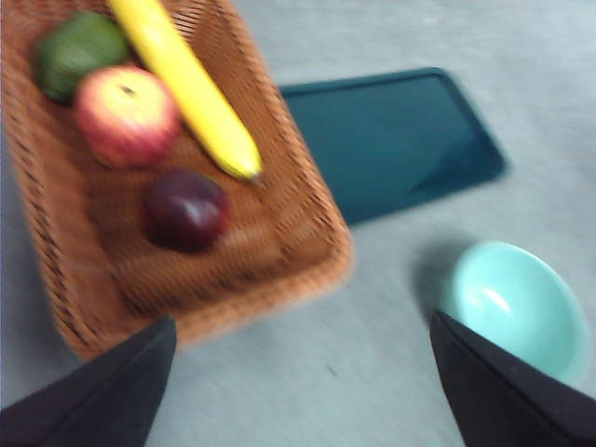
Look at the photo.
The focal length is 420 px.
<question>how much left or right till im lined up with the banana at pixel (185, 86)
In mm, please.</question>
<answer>Approximately 97 millimetres to the left.</answer>
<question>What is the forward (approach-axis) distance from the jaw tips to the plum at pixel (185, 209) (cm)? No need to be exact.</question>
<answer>Around 16 centimetres to go.</answer>
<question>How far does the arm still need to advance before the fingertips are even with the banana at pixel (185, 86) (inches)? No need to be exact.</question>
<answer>Roughly 10 inches ahead of the tips.</answer>
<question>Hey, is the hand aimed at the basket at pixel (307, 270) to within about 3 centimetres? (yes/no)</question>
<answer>No.</answer>
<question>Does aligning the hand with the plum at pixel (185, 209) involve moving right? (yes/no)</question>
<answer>No.</answer>
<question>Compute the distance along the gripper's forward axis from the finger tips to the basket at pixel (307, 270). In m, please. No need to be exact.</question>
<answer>About 0.17 metres.</answer>
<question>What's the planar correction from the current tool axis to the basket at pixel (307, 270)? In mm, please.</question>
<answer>It's 1 millimetre to the right and 66 millimetres down.</answer>
